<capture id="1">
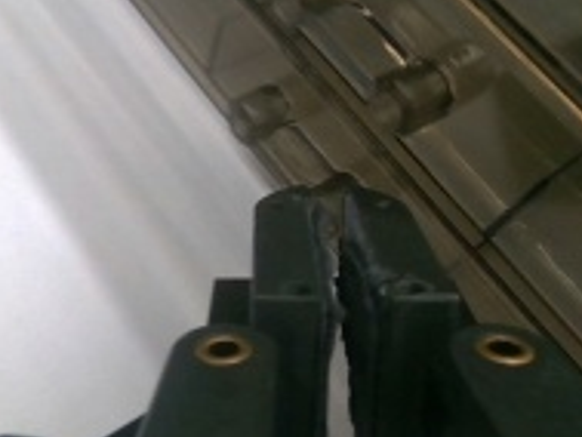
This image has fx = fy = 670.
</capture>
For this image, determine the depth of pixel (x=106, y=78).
It's roughly 155 mm from the lens.
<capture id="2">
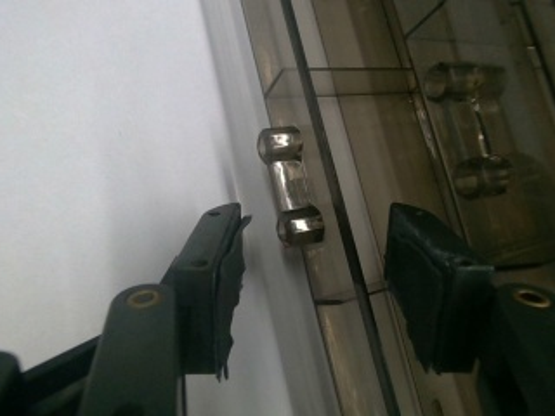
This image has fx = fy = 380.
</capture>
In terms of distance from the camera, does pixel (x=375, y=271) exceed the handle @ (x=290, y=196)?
Yes.
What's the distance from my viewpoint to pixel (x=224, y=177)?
121 mm, roughly.
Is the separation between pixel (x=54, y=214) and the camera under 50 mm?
No.
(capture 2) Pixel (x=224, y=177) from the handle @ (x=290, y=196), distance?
roughly 29 mm
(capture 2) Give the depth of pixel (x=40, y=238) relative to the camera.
It's 100 mm away.
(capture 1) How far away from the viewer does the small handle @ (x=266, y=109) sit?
Maybe 136 mm.
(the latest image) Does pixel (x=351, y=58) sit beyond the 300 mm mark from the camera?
No.
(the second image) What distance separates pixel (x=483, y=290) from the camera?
Estimated at 63 mm.
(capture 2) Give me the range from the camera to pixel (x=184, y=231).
About 113 mm.
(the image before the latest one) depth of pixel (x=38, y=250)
Close to 131 mm.
